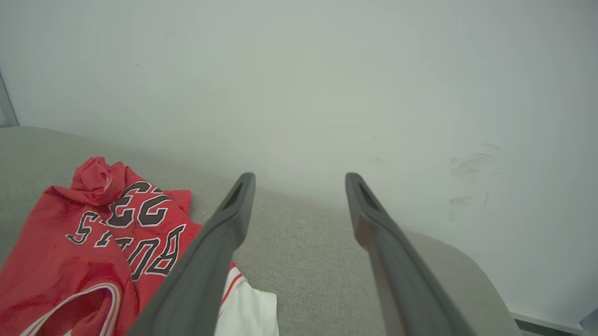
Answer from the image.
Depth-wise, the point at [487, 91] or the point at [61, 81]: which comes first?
the point at [487, 91]
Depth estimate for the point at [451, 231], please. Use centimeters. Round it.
57 cm
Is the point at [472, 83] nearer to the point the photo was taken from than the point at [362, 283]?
nope
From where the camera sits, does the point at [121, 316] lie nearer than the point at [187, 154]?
yep
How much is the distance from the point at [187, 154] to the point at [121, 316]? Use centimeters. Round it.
51 cm
